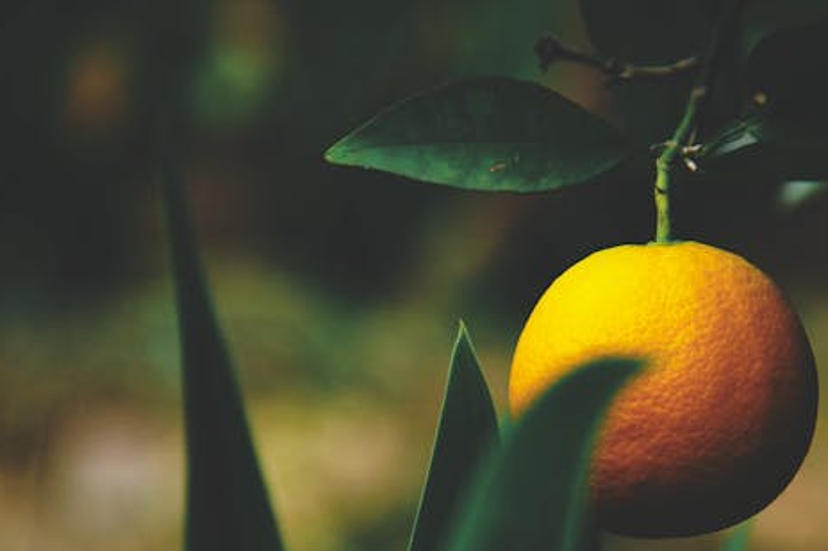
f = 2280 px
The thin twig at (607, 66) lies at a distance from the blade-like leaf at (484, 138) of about 4.1 centimeters.
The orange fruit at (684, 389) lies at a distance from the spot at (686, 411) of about 0.5 centimeters.
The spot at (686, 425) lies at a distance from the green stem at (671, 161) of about 6.5 centimeters.
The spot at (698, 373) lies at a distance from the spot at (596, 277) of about 3.1 centimeters.
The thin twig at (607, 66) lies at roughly 54.3 centimeters from the camera.
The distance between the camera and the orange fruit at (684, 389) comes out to 50.7 centimeters.
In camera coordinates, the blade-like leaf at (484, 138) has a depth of 52.2 centimeters.
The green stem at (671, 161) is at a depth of 52.9 centimeters.
